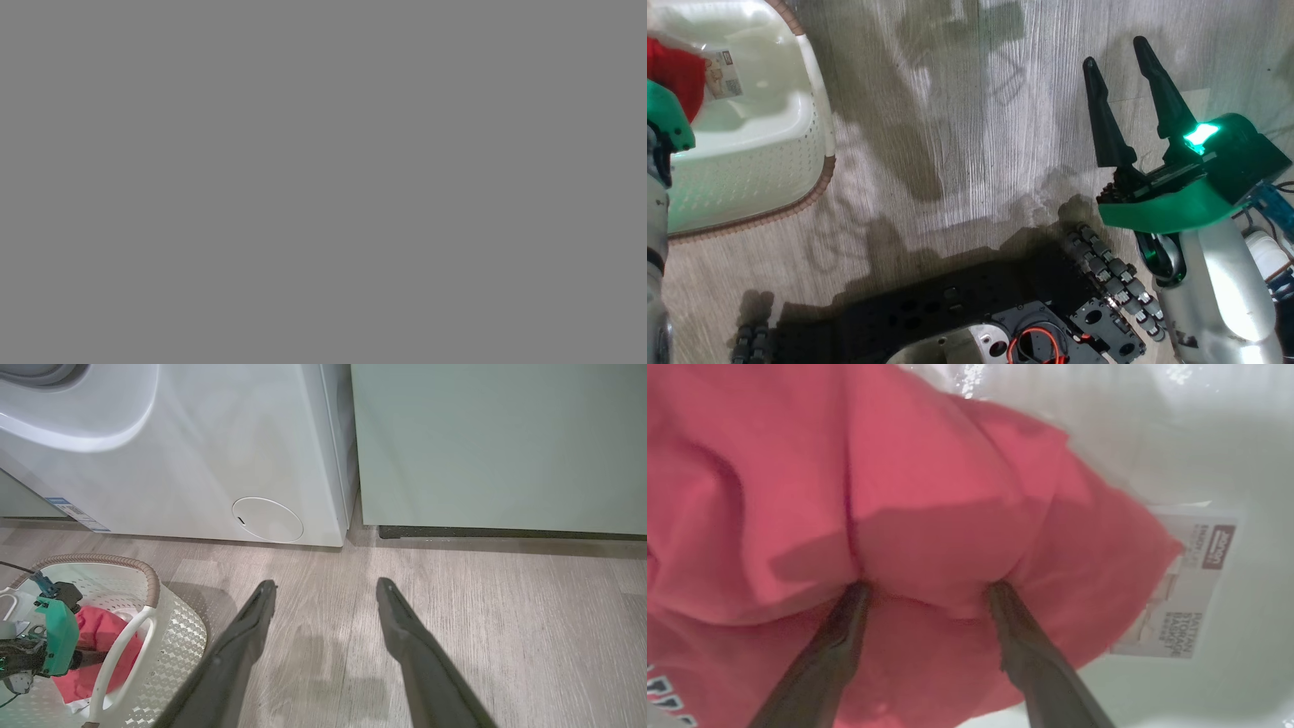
- the cream-white perforated plastic basket seen at (1268, 652) depth from viewpoint: 128 millimeters
- the paper sticker seen at (1191, 588) / the cream-white perforated plastic basket seen at (1268, 652) distance: 42 millimeters
- nearer item, the spot at (1231, 417) vs the paper sticker seen at (1191, 588): the spot at (1231, 417)
- depth at the spot at (1247, 497): 116 millimeters
- range to the spot at (1192, 396): 102 millimeters
- sensor-to-spot at (1195, 574) distance: 126 millimeters
